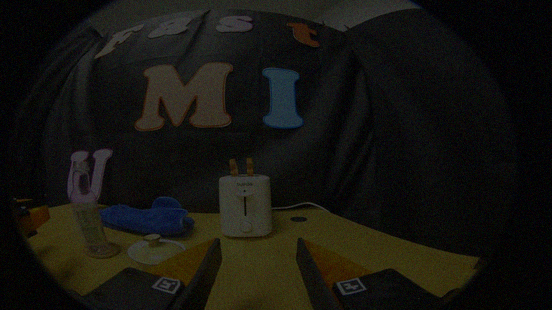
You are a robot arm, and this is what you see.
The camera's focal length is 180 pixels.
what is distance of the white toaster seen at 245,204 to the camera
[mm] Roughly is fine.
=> 373 mm
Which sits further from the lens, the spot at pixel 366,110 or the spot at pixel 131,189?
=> the spot at pixel 366,110
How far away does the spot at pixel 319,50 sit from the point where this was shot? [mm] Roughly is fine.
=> 788 mm
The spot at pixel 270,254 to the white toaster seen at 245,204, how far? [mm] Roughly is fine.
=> 142 mm
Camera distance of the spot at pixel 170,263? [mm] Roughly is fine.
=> 76 mm
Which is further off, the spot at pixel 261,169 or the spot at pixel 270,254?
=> the spot at pixel 261,169
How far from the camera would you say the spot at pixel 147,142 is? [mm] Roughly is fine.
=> 528 mm
